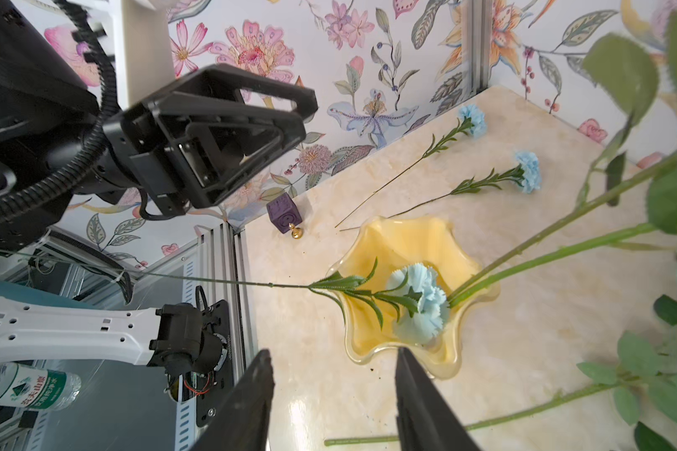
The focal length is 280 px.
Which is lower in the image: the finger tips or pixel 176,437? In the image, pixel 176,437 appears lower than the finger tips.
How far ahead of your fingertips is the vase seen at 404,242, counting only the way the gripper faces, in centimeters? It's 19.3 cm.
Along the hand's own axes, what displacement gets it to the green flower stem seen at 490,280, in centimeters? Go 12.4 cm to the right, 5.9 cm down and 11.4 cm forward.
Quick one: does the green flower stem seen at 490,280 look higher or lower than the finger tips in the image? In the image, the green flower stem seen at 490,280 appears higher than the finger tips.
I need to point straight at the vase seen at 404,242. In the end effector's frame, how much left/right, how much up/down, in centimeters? To center the vase seen at 404,242 on the tool axis, the gripper moves 7.5 cm to the right and 7.7 cm down.
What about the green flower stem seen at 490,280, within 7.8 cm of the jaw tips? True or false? False.
